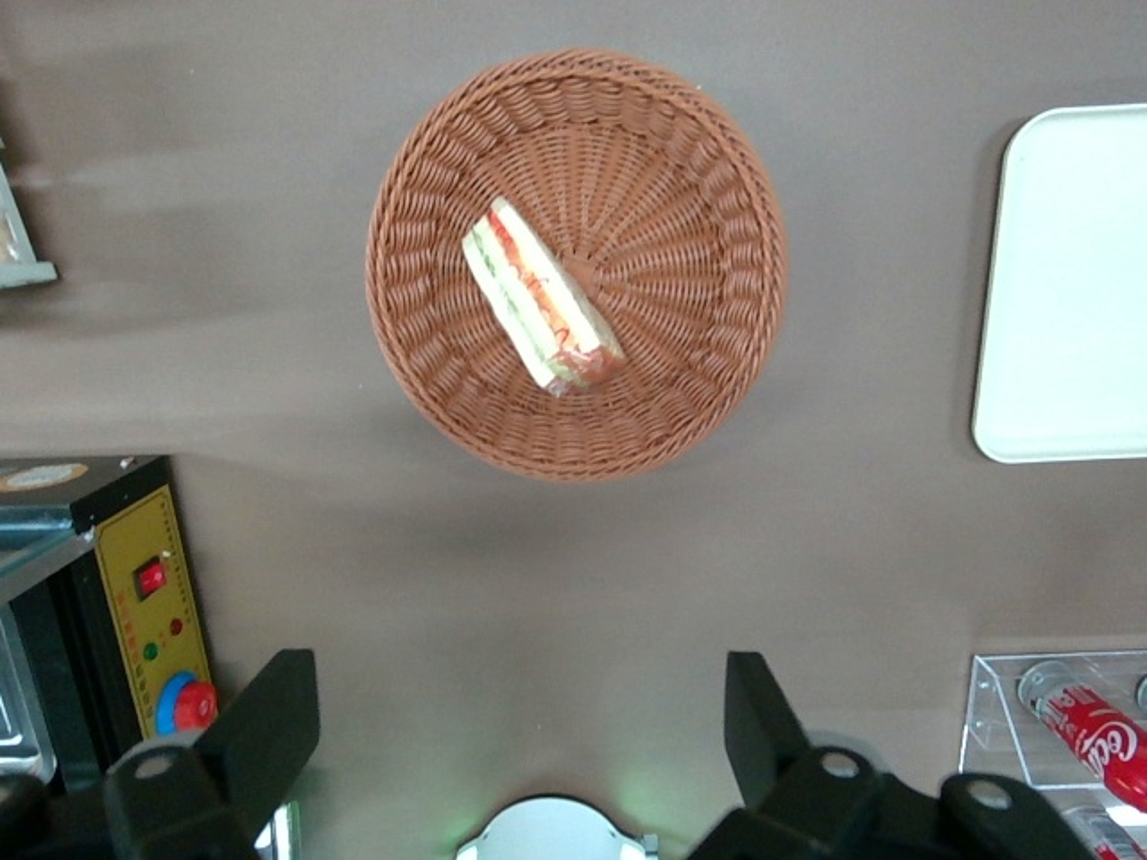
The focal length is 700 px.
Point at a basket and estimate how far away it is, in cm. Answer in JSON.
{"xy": [631, 174], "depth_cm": 50.5}
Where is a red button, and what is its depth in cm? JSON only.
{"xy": [149, 577], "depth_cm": 54.6}
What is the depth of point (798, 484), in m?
0.582
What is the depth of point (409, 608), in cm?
62.2
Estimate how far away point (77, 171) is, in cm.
52.0
